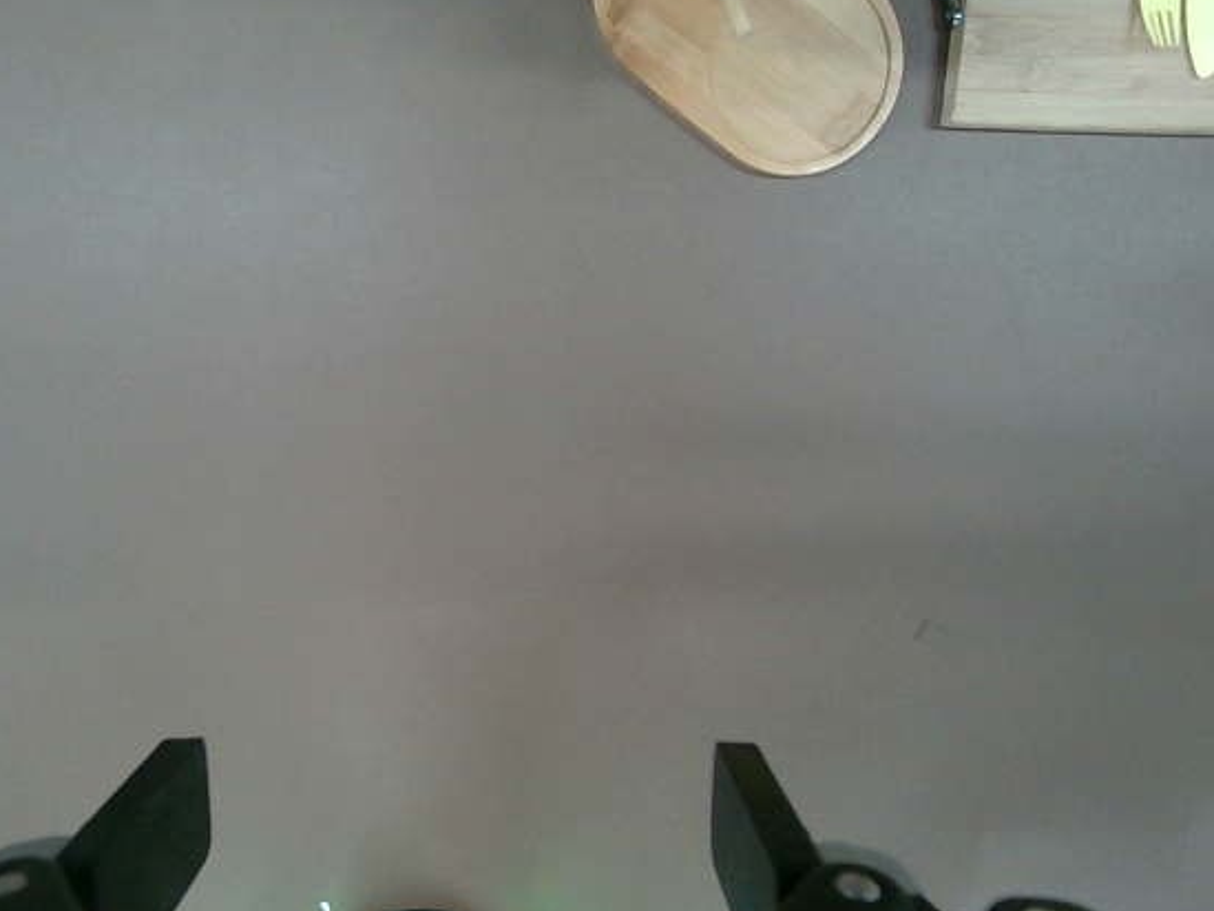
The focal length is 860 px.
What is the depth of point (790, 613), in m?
0.645
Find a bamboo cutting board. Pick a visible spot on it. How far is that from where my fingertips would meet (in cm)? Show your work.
Where the fingertips would meet: at (459, 793), depth ≈ 16.4 cm
Bamboo cutting board: at (788, 96), depth ≈ 56.3 cm
Forward = object depth - fingertip depth = 56.3 - 16.4 = 39.9 cm
Right of the fingertips ≈ 19.2 cm
Down from the fingertips ≈ -30.9 cm
Distance = √(forward² + right² + down²) = √(39.9² + 19.2² + (-30.9)²) = 54.0 cm
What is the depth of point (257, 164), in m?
0.576
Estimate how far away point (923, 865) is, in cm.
68.9
